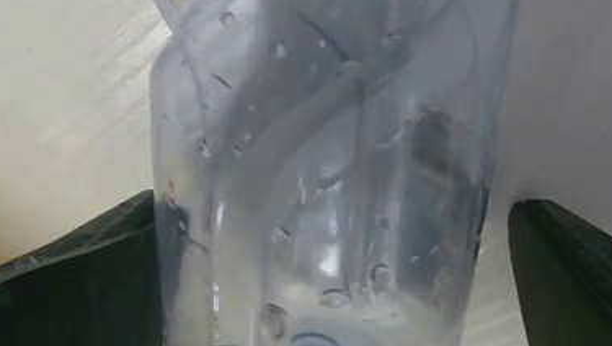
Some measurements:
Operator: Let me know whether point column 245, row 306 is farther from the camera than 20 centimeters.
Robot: no
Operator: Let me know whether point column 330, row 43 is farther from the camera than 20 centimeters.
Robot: no
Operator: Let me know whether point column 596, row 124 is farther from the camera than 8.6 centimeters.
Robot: yes
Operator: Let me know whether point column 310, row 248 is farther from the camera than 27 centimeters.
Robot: no
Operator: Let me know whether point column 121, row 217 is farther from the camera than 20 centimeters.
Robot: no
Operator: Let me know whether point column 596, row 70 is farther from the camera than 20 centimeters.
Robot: no
